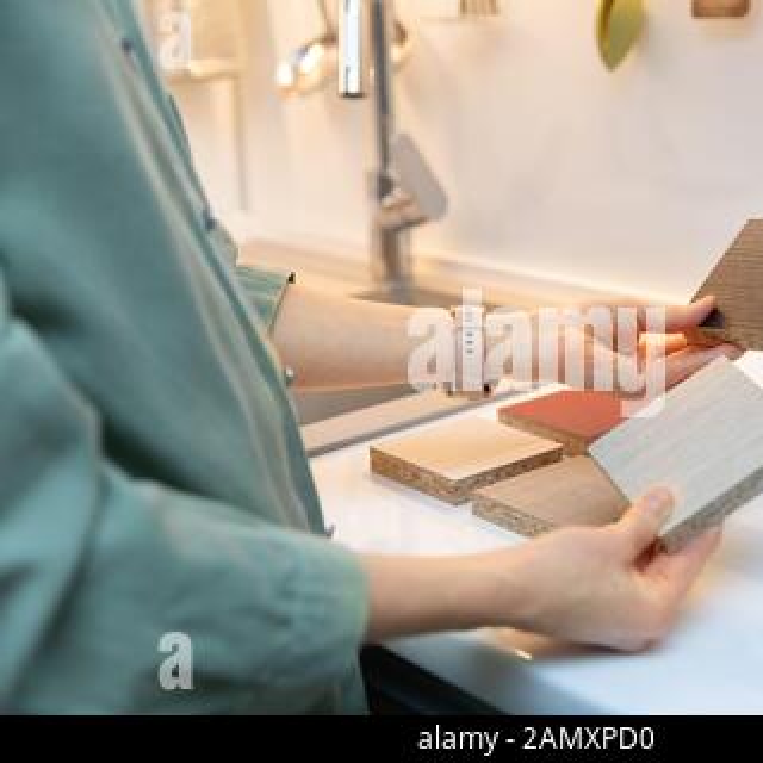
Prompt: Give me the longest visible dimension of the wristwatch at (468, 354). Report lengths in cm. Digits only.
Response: 6.1

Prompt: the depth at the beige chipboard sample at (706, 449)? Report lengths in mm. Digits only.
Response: 1067

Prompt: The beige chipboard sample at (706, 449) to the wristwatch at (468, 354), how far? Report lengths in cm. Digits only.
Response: 22.8

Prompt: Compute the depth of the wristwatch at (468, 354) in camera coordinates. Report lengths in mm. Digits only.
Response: 1237

